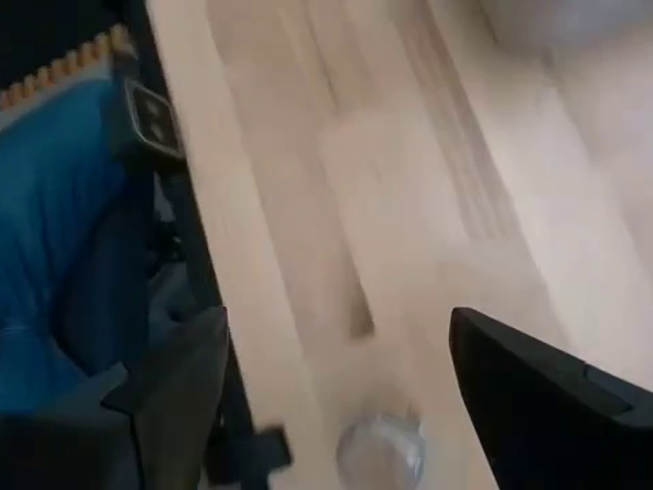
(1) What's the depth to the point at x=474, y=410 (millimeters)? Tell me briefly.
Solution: In camera coordinates, the point at x=474, y=410 has a depth of 96 millimeters.
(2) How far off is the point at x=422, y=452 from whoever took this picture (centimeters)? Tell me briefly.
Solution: Looking through the camera, the point at x=422, y=452 is about 22.4 centimeters away.
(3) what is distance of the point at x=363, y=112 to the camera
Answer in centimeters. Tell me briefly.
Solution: From the viewpoint of this photo, the point at x=363, y=112 is 27.6 centimeters away.
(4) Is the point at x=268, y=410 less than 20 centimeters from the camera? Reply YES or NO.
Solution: NO
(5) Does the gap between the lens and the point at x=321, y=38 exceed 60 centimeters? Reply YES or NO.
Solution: NO
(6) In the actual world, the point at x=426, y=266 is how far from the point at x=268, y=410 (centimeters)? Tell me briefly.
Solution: As the crow flies, the point at x=426, y=266 to the point at x=268, y=410 is 13.0 centimeters.
